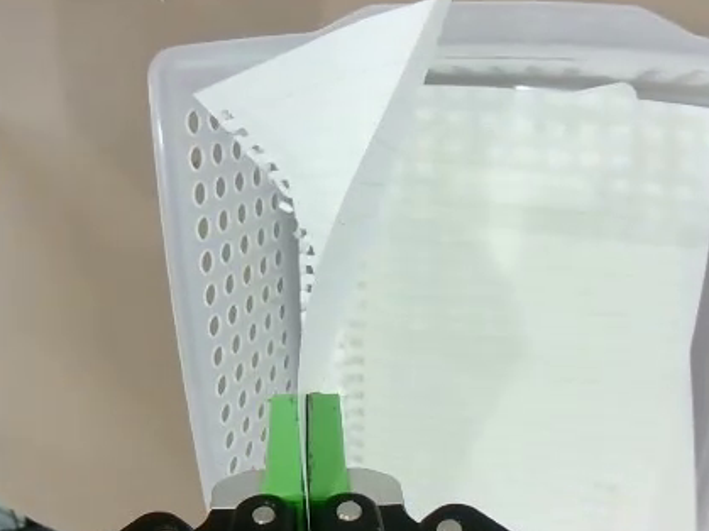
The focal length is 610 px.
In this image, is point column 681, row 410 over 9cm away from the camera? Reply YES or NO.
YES
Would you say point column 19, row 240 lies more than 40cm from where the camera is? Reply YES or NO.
NO
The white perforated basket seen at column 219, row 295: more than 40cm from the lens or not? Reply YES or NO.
NO
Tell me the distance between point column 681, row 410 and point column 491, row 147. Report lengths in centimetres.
13.2cm
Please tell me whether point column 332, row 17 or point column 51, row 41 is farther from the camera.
Point column 51, row 41
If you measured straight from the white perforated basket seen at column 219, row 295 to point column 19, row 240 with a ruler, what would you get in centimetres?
18.4cm
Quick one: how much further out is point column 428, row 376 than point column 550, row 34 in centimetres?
11.3cm
